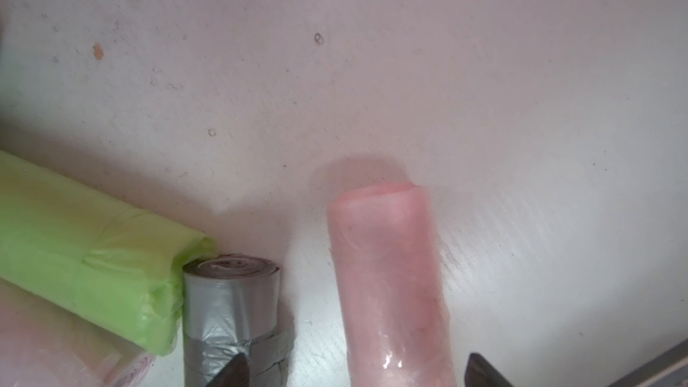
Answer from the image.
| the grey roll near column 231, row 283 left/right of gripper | left |
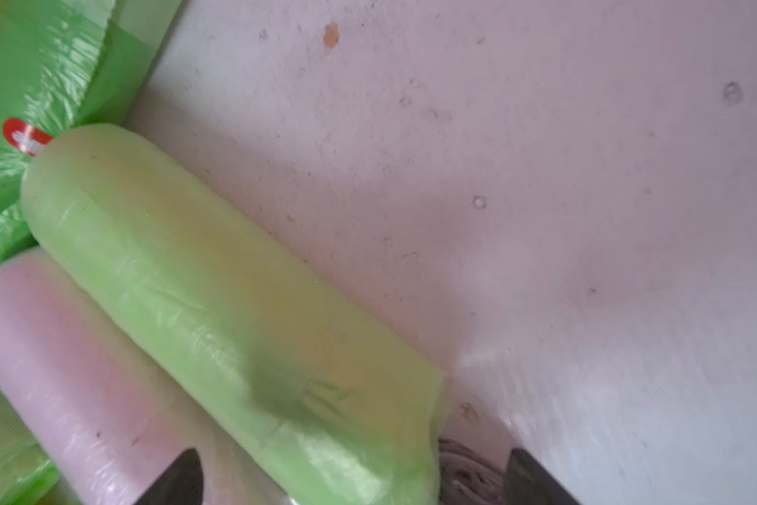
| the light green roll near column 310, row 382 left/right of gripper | left |
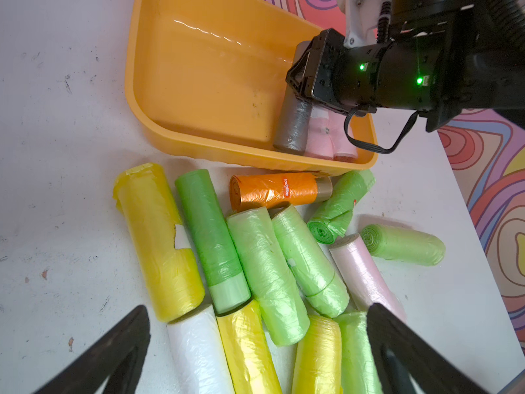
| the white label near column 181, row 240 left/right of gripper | left |
